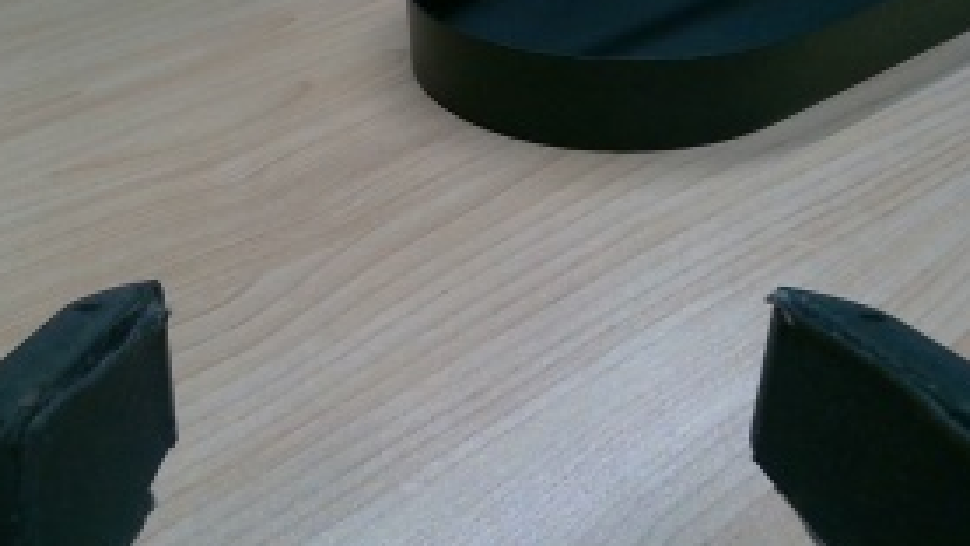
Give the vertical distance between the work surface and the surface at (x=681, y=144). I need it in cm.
0.0 centimetres
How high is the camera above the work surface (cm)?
13.2 centimetres
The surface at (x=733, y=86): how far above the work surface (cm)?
1.9 centimetres
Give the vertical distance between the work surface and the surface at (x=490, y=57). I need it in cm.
2.6 centimetres
